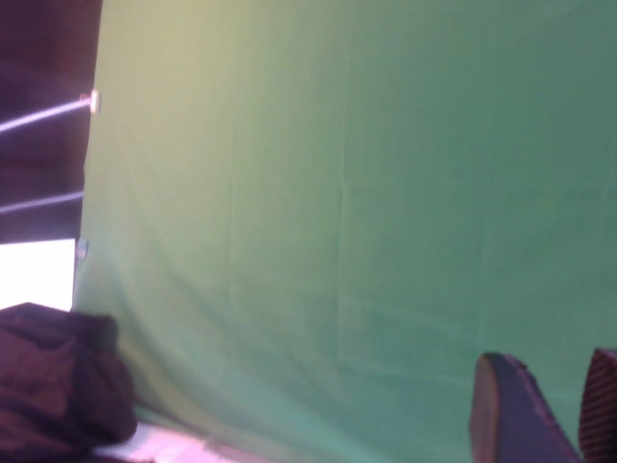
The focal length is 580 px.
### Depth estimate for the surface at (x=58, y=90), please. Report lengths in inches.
Roughly 39.8 inches.

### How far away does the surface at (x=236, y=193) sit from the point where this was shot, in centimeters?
Roughly 84.8 centimeters.

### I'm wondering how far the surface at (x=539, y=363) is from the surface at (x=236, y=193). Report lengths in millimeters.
Roughly 465 millimeters.

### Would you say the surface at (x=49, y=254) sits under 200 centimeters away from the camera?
Yes.

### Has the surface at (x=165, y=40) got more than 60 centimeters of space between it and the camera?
Yes.

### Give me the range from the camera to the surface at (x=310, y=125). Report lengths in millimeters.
Roughly 781 millimeters.

